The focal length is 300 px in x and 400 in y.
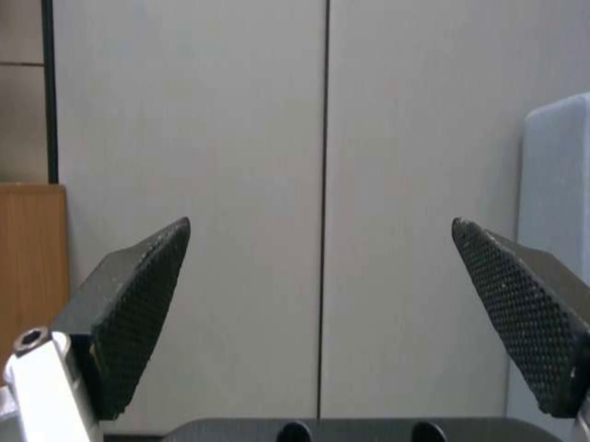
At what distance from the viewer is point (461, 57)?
54.4cm

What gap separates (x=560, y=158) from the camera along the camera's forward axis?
483 mm

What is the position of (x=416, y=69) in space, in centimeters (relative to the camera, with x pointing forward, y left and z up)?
(55.0, -22.5, 21.4)

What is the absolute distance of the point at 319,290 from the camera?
24.14 inches

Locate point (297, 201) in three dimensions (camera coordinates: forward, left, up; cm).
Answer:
(59.1, -0.5, 3.1)

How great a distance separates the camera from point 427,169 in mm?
573

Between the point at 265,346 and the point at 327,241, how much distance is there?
8.43 inches

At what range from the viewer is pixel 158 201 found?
600mm

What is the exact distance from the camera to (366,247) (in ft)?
1.96

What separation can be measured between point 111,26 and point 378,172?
54.9 cm

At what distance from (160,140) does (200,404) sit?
17.05 inches

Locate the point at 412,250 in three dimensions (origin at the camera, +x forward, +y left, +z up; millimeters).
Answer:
(595, -233, -42)

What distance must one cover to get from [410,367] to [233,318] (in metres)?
0.38

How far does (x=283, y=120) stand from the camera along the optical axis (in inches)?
22.51

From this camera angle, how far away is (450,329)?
2.013 ft

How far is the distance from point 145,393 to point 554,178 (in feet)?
2.79

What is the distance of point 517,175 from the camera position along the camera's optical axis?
0.57 meters

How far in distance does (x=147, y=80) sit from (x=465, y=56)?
598mm
